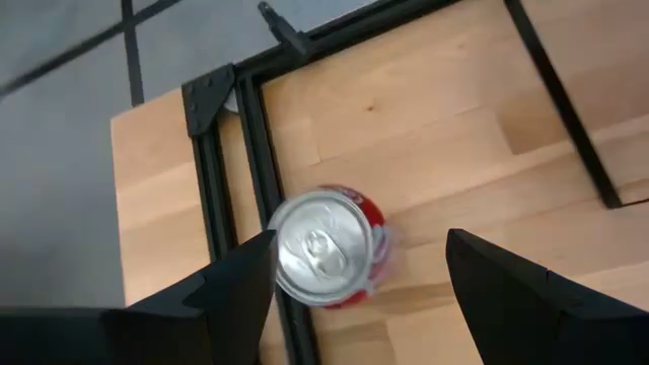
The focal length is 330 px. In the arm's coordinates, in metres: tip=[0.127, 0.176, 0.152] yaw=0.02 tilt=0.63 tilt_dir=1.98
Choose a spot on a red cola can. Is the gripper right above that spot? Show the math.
Red cola can: at (327, 248)
Spot straight below the gripper: (379, 249)
Offset right in the picture ≈ -0.025 m
Offset up in the picture ≈ 0.000 m
Picture right, in the arm's axes = (cos(yaw), sin(yaw)) = (cos(0.02), sin(0.02)) = (1.000, 0.020)
Picture up, in the arm's axes = (-sin(yaw), cos(yaw)) = (-0.020, 1.000)
Move = offset right × picture right + offset up × picture up = -0.025 × (1.000, 0.020) + 0.000 × (-0.020, 1.000) = (-0.025, -0.001) m
Target = tip + move = (0.127, 0.176) + (-0.025, -0.001) = (0.102, 0.175) m
Length of the move = √((-0.025)² + (-0.001)²) = 0.025 m
Lined up (within 0.02 m)? 0.025 ≥ 0.02, so no
